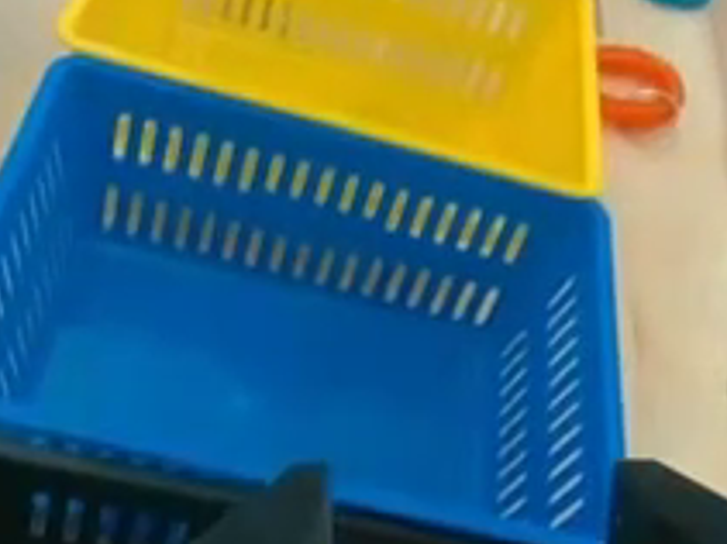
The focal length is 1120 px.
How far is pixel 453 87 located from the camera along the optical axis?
0.41 metres

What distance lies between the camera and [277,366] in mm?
313

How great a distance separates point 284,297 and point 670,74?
0.690 ft

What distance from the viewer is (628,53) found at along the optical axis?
453mm

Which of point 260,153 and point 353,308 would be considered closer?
point 260,153

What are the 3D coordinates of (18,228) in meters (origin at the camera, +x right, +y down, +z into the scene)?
(-0.082, -0.010, 0.268)

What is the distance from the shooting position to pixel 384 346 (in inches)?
12.88

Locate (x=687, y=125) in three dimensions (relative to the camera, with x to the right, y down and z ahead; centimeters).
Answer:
(13.0, -5.8, 44.7)

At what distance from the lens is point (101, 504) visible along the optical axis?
222mm

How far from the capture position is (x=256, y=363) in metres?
0.31

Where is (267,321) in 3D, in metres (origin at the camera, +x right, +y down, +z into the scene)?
(-0.028, 0.015, 0.322)

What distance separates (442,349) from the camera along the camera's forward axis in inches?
13.05

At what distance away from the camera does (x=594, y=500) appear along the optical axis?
0.813ft

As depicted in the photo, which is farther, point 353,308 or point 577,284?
point 353,308

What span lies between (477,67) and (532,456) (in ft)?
0.55

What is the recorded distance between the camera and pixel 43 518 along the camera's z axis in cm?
22.7

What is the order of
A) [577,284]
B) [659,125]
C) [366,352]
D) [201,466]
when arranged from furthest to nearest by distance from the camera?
[659,125], [366,352], [577,284], [201,466]

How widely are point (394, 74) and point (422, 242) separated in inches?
4.21

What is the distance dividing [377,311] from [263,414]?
0.05 m

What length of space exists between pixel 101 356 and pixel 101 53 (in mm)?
79

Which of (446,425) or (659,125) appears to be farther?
(659,125)

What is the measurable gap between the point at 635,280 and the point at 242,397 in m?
0.15

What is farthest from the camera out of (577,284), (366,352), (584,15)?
(584,15)
